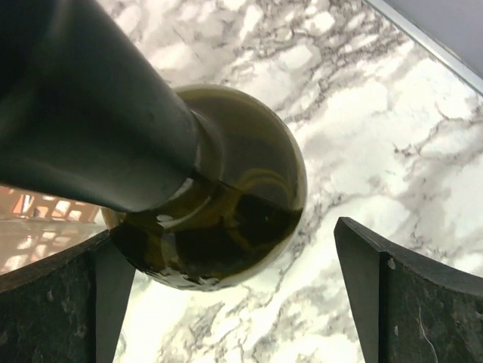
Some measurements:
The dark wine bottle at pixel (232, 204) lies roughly 2.0 in from the fingertips.
